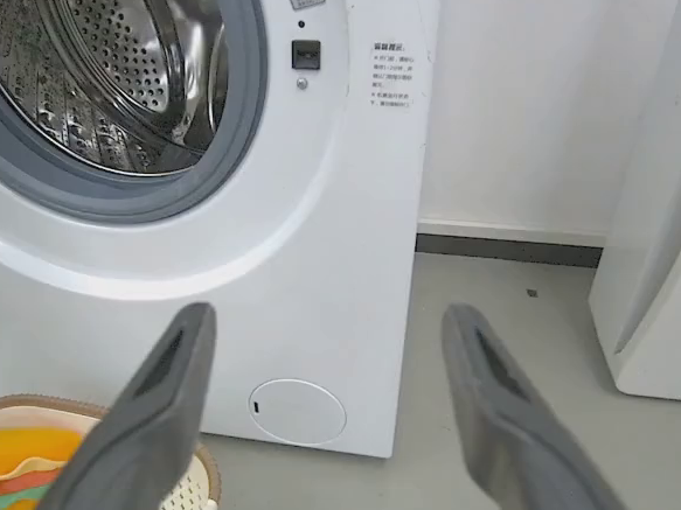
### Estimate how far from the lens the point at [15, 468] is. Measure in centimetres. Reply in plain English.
Relative to the camera, the point at [15, 468] sits at a depth of 51.5 centimetres.

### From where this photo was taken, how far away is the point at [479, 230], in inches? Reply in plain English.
The estimated depth of the point at [479, 230] from the camera is 42.0 inches.

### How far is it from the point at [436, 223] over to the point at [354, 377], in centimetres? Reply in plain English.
From the point at [436, 223] to the point at [354, 377] it is 52.3 centimetres.

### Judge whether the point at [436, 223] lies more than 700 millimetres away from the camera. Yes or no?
yes

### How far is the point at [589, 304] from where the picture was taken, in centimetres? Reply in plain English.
Along the camera's viewing axis, the point at [589, 304] is 99.4 centimetres out.

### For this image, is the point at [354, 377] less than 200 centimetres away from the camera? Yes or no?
yes

